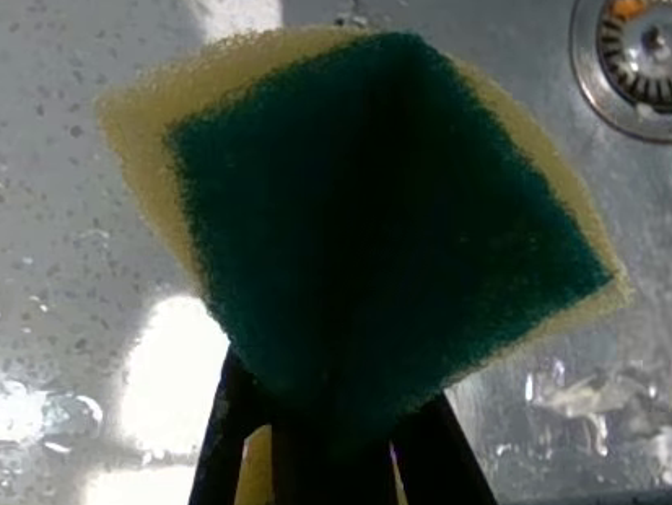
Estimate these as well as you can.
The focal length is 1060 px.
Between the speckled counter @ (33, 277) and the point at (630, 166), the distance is 413 millimeters.
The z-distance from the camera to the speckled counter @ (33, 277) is 349 millimeters.
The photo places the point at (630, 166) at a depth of 656 millimeters.
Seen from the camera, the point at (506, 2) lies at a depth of 640 millimeters.
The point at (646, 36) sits 655 millimeters from the camera.
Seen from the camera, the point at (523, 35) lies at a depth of 642 millimeters.
